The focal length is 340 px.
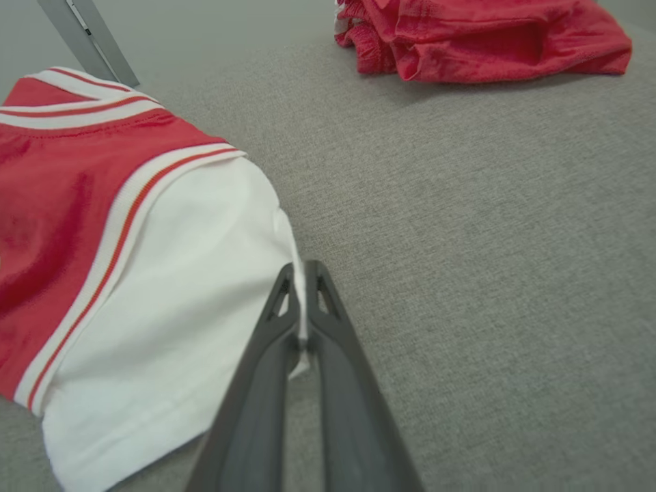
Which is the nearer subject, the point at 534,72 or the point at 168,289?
the point at 168,289

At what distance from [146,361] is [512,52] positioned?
0.261 meters

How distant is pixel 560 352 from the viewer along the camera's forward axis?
0.418 feet

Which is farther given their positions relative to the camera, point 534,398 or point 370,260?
point 370,260

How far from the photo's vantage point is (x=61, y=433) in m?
0.113

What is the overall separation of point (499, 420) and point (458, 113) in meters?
0.167

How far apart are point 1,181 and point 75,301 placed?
6.9 centimetres

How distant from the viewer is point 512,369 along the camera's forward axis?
12.6 cm

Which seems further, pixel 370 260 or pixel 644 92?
pixel 644 92

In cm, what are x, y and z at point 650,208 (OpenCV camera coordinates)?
(14.1, -1.7, 15.8)

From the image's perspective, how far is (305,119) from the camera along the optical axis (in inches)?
8.98

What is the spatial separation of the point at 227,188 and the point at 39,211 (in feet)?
0.275

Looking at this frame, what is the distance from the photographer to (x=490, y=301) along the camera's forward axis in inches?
5.55

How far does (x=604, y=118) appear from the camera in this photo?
0.196 meters

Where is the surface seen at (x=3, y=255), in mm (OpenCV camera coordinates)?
(-153, 4, 139)

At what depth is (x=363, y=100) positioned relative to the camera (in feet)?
0.763

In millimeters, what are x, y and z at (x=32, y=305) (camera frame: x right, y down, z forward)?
(-133, 27, 136)

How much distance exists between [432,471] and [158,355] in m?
0.101

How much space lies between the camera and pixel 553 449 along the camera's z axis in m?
0.112

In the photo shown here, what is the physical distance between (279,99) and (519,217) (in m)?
0.181

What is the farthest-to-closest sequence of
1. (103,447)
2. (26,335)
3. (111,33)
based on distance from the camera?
(111,33)
(26,335)
(103,447)

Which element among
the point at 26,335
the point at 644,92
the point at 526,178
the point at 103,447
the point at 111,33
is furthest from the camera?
the point at 111,33

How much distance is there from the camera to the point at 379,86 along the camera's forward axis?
9.48 inches
